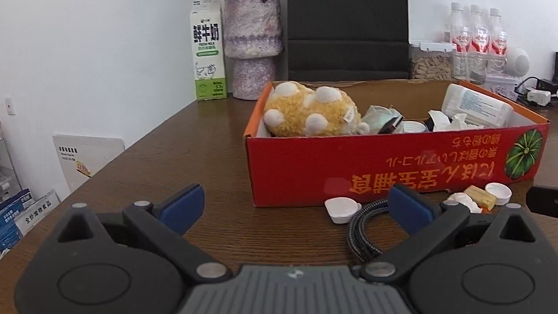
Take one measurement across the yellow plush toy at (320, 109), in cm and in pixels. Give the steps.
Actual size ≈ 9.7 cm
Opposite edges: (262, 109), (357, 109)
Size in pixels = 357 - 262 = 95 px
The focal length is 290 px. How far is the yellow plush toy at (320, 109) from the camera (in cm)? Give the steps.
Distance from the camera = focal length · actual size / size in pixels = 290 · 9.7 / 95 = 29.6 cm
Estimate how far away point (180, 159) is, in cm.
35.3
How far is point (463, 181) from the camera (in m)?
0.245
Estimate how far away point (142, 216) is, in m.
0.080
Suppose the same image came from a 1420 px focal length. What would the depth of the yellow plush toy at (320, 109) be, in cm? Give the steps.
Distance from the camera = focal length · actual size / size in pixels = 1420 · 9.7 / 95 = 145.0 cm
